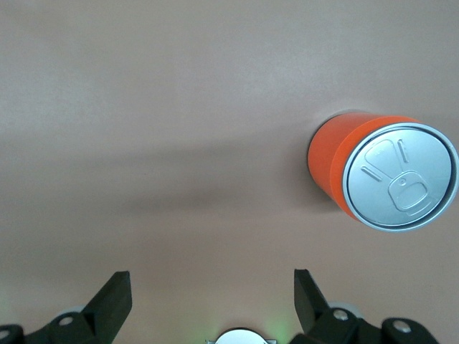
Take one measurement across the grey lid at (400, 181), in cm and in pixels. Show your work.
Real span ≈ 16.0 cm
Edge pixels: (400, 123), (400, 230)
Span in the image = 230 − 123 = 107 px
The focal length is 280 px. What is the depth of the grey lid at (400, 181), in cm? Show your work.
Depth = focal length × real span / span in the image = 280 × 16.0 / 107 = 41.9 cm
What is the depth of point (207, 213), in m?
0.651
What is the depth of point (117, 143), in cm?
62.2
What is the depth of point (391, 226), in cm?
41.5
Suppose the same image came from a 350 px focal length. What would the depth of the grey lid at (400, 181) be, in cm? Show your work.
Depth = focal length × real span / span in the image = 350 × 16.0 / 107 = 52.3 cm
